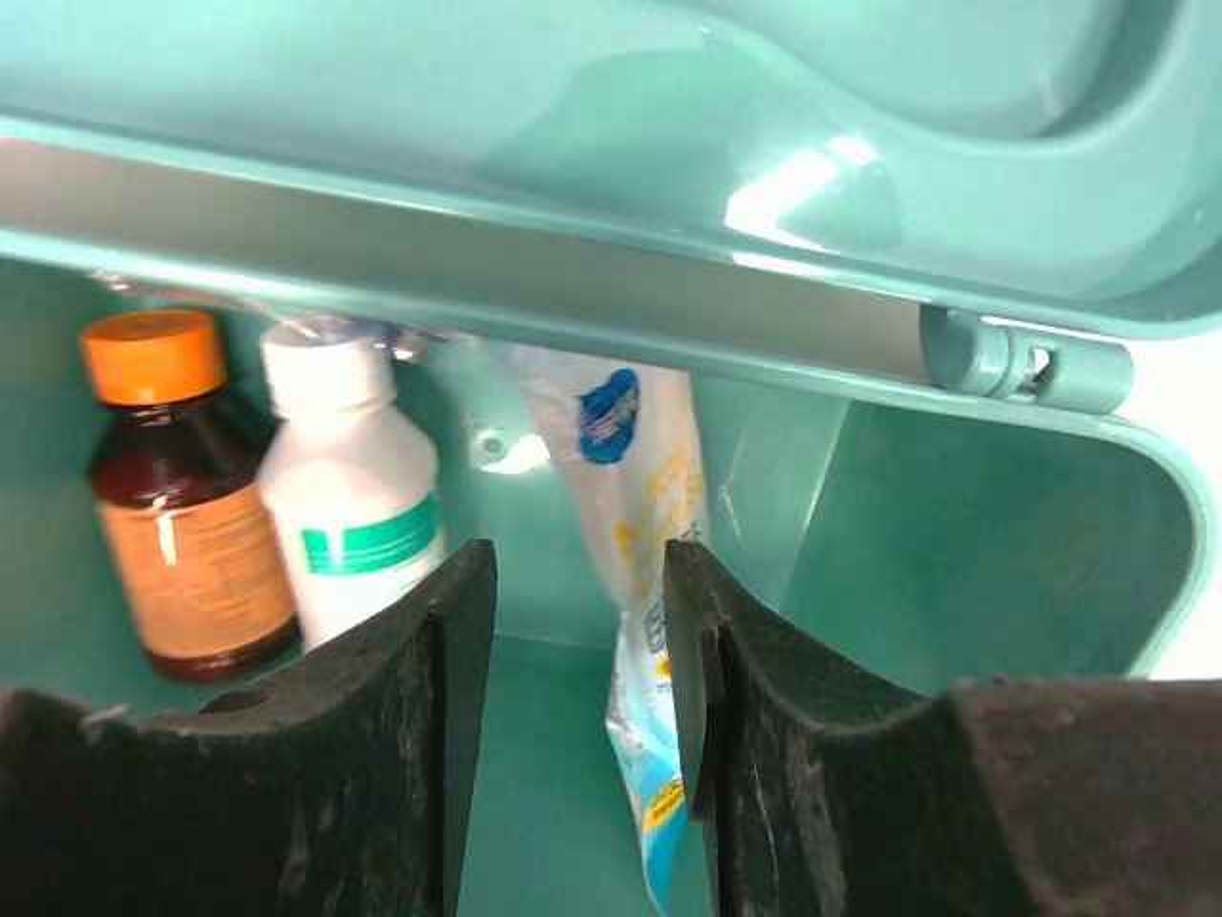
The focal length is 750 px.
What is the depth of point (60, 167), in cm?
7.9
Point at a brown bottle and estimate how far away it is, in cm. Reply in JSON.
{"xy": [172, 469], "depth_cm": 18.8}
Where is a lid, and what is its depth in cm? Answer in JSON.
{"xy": [146, 358], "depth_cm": 17.9}
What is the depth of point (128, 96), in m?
0.09
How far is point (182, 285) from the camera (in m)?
0.08
